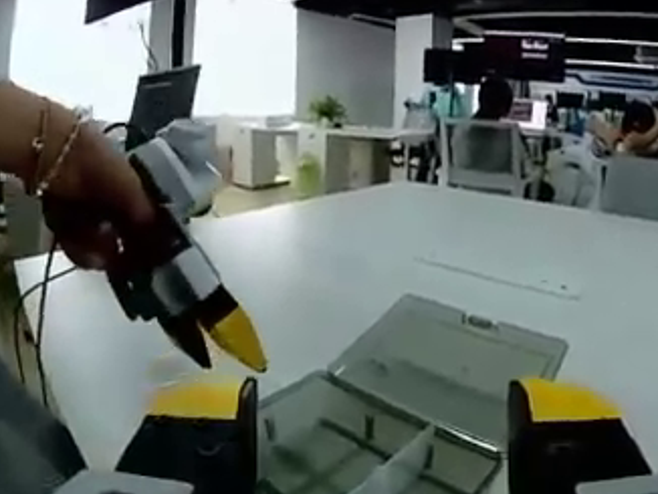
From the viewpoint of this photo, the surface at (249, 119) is sixteen feet away.
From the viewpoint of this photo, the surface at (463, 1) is fifteen feet away.
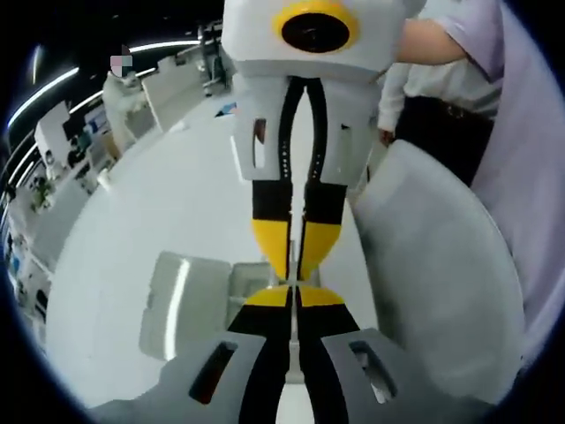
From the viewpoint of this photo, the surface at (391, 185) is one foot away.
